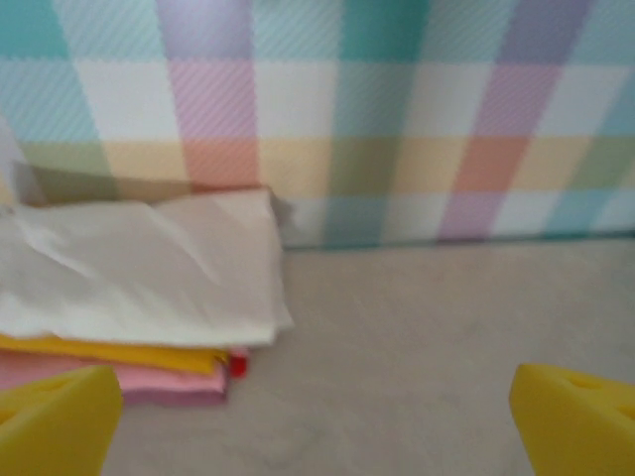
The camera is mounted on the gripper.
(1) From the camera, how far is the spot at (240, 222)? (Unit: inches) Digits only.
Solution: 17.7
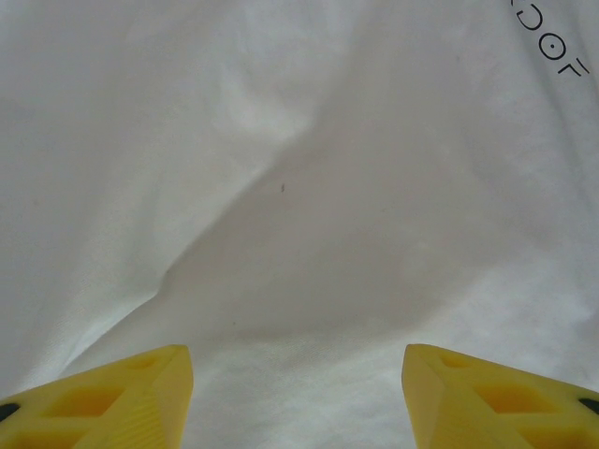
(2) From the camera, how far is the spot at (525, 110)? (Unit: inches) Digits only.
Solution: 7.4
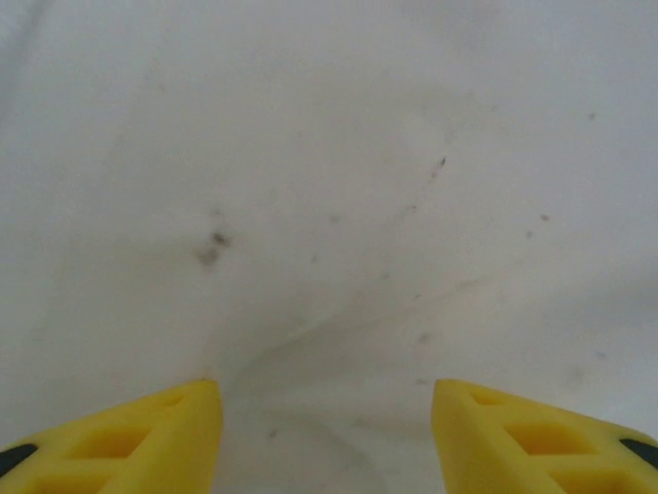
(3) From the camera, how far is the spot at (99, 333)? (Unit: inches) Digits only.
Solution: 3.7
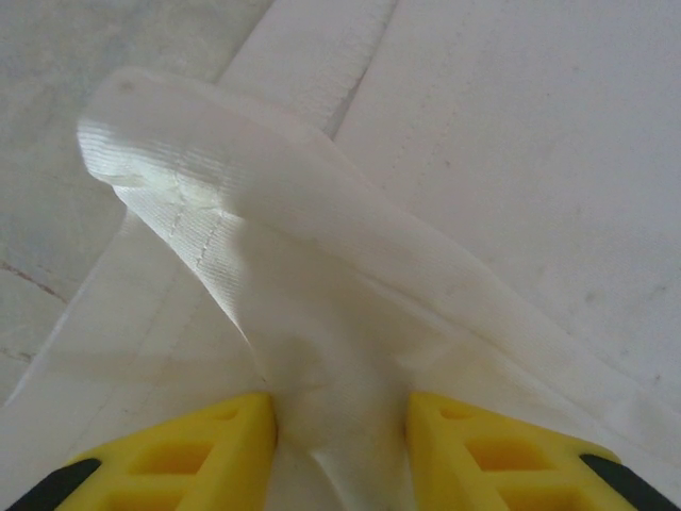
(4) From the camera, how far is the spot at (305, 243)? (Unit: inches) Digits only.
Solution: 3.3
